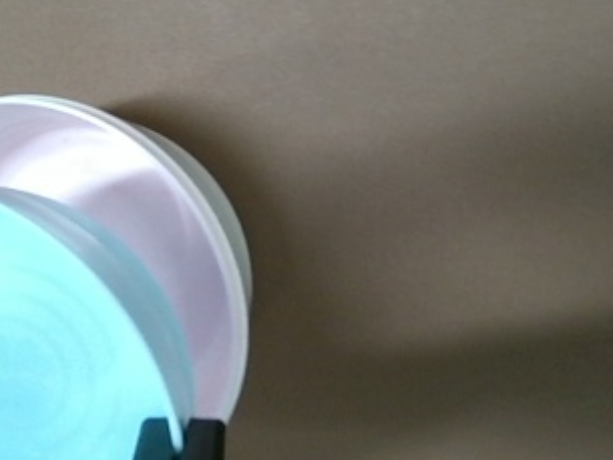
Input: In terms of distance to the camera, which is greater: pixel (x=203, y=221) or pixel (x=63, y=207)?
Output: pixel (x=203, y=221)
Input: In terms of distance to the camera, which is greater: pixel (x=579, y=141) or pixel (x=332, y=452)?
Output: pixel (x=332, y=452)
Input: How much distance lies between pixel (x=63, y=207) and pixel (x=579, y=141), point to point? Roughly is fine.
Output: 139 mm
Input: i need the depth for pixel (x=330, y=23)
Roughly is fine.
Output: 225 mm
